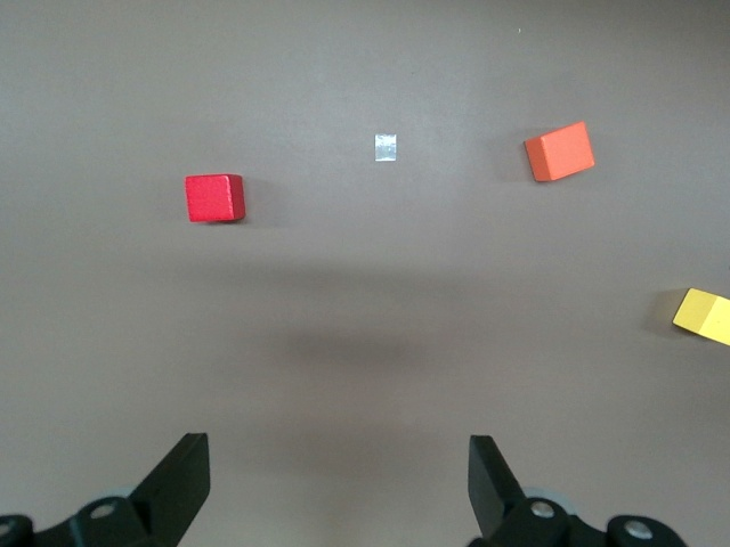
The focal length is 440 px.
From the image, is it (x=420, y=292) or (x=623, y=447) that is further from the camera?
(x=623, y=447)

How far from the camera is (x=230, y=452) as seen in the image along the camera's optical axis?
0.583 m

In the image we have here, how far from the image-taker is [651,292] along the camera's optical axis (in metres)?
0.551

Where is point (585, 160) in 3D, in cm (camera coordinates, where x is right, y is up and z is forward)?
(23.3, 12.7, 47.1)

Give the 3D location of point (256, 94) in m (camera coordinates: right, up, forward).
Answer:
(-0.128, 0.210, 0.500)

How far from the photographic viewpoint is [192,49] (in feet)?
1.605

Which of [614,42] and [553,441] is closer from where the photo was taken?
[614,42]

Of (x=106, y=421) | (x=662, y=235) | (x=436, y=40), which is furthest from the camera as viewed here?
(x=106, y=421)

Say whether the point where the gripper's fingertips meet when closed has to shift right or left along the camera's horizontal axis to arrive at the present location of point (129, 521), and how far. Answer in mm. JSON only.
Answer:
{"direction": "left", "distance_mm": 44}

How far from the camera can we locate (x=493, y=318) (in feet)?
1.819

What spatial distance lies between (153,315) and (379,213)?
12.06 inches

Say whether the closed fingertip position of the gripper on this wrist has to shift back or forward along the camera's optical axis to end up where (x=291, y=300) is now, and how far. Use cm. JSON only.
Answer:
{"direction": "forward", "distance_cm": 38.2}

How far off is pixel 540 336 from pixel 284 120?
409mm

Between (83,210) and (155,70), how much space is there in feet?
0.607

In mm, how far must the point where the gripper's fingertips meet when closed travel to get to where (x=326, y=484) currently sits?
484

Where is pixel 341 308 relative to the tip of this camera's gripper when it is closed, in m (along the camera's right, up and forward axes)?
(-0.023, 0.025, 0.384)

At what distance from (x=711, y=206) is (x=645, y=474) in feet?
1.196

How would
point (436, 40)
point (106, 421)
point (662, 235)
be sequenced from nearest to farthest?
point (436, 40), point (662, 235), point (106, 421)

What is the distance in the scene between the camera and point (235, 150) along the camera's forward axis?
0.512 m

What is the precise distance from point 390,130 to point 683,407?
527 millimetres

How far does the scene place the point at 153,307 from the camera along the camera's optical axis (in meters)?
0.545

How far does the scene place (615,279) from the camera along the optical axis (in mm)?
547

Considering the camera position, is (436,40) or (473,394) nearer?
(436,40)

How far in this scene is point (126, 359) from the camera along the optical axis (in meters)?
0.557

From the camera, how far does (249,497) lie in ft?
1.958

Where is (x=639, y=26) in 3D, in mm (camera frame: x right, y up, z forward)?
(304, 283, 492)

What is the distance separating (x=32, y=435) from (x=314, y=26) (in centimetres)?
62.3
